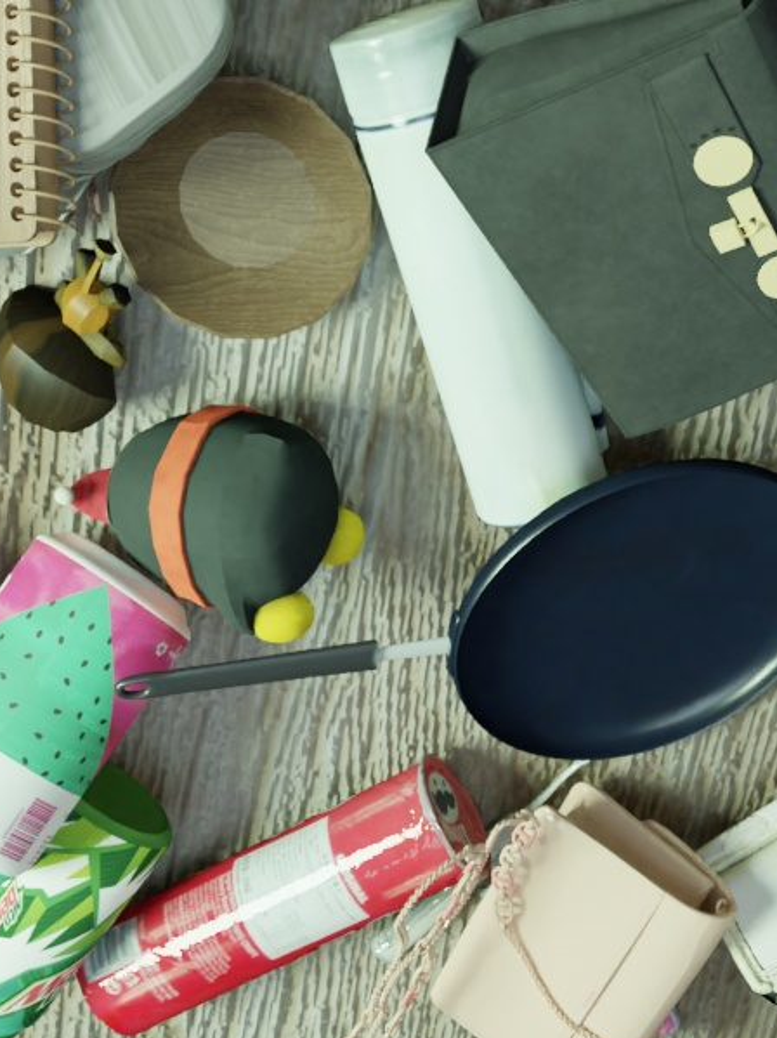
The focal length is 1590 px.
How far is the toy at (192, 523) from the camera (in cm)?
75.6
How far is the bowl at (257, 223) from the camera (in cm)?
71.7
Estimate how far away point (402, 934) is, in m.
0.88
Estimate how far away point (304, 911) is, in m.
0.84
